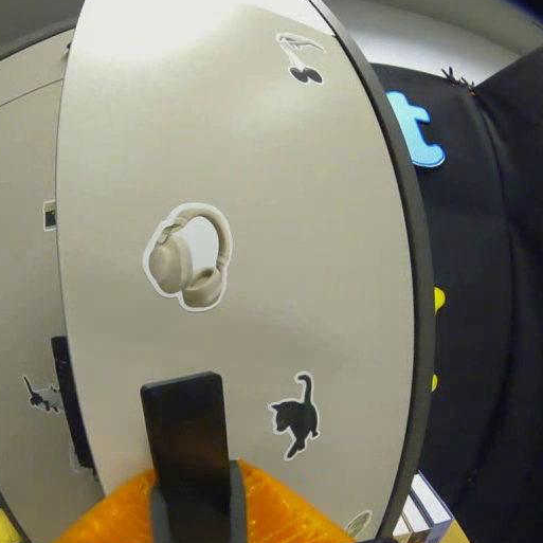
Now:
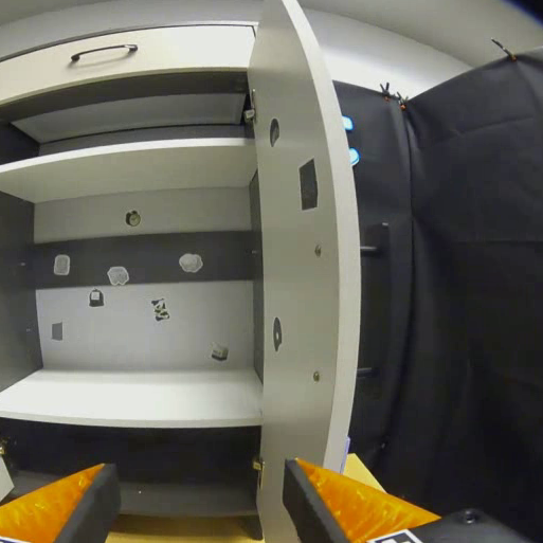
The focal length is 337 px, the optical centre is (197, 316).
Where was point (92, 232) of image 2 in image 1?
hidden
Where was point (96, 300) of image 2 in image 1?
hidden
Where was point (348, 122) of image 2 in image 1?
[424, 115]
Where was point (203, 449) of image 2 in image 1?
hidden
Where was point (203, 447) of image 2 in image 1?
hidden
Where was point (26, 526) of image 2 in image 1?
on the gripper
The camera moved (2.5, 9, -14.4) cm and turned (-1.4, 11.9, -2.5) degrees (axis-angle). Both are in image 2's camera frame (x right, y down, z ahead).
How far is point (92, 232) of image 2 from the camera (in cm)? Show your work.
Match in image 1: hidden, so can't triangulate
Depth by eye ~ 70.6 cm
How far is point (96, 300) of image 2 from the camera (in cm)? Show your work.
Match in image 1: hidden, so can't triangulate
Depth by eye ~ 72.7 cm
